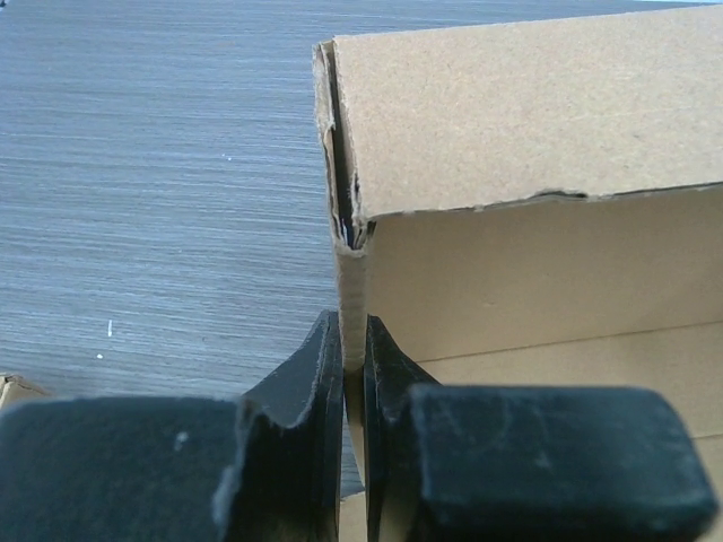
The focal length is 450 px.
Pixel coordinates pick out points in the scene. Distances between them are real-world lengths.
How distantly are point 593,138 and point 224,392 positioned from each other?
21.8 cm

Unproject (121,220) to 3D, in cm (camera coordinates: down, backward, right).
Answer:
(-3.6, -30.4, -16.6)

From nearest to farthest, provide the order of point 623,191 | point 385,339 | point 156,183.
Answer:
point 623,191, point 385,339, point 156,183

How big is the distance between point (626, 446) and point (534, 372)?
0.226 meters

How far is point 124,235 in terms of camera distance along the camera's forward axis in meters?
0.298

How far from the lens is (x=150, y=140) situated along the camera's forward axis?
340 mm

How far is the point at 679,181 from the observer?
0.284 ft

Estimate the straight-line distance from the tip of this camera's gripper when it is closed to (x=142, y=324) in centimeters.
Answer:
17.4

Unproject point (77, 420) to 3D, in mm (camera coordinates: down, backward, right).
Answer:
(11, -33, -21)

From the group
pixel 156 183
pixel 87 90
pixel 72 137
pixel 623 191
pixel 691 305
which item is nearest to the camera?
pixel 623 191

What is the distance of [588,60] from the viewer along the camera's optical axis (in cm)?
10.5

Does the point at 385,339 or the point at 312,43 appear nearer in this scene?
the point at 385,339

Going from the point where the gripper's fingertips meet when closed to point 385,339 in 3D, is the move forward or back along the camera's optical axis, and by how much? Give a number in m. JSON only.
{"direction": "back", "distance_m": 0.031}

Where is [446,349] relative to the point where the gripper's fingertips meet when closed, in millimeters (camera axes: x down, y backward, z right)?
(23, -90, 49)

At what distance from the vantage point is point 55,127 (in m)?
0.352

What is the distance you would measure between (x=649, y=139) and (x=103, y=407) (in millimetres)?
107

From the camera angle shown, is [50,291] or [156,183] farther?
[156,183]

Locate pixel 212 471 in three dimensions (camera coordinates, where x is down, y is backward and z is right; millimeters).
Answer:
(14, -31, -10)

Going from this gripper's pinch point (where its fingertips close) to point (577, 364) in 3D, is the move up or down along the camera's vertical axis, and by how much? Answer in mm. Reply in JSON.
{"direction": "down", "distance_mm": 32}

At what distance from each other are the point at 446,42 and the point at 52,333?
27.6cm

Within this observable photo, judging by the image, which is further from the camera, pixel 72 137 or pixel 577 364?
pixel 72 137

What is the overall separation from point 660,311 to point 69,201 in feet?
1.263

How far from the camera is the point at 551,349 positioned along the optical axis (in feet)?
0.811

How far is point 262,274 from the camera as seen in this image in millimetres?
280

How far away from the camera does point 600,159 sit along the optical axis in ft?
0.294

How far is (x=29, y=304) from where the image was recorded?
27.5 centimetres

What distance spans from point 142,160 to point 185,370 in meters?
0.173
